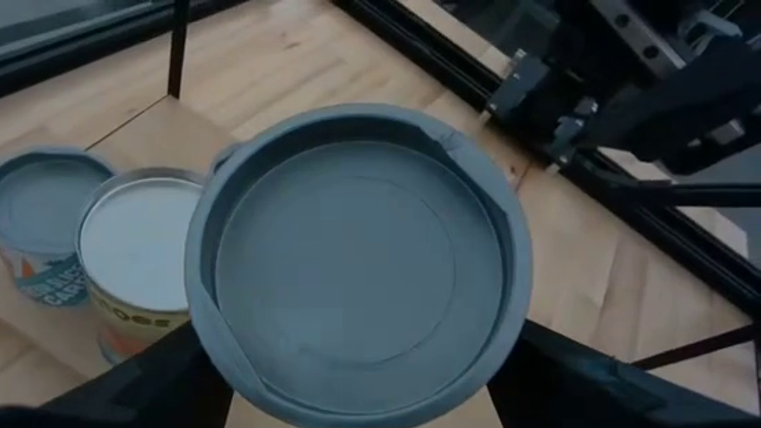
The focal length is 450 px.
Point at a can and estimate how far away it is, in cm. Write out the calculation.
Location: (35, 190)
Opposite edges: (20, 289), (52, 148)
Size in the image = √((52 - 20)² + (289 - 148)²) = 145 px
Actual size ≈ 7.3 cm
Distance from the camera = focal length × actual size / size in the image = 450 × 7.3 / 145 = 22.7 cm
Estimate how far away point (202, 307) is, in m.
0.085
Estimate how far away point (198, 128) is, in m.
0.339
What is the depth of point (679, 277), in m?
0.539
